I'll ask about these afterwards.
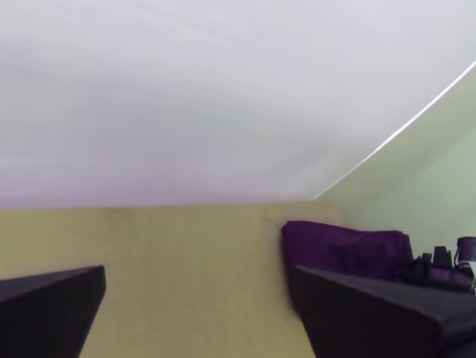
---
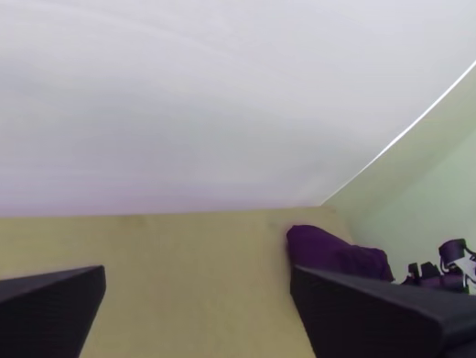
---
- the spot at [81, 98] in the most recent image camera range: 39.0 centimetres
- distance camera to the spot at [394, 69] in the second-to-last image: 67.0 centimetres
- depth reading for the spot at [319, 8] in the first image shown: 43.7 centimetres
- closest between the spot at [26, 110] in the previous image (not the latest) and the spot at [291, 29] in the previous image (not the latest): the spot at [26, 110] in the previous image (not the latest)
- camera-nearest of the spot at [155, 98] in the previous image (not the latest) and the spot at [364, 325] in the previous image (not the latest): the spot at [364, 325] in the previous image (not the latest)
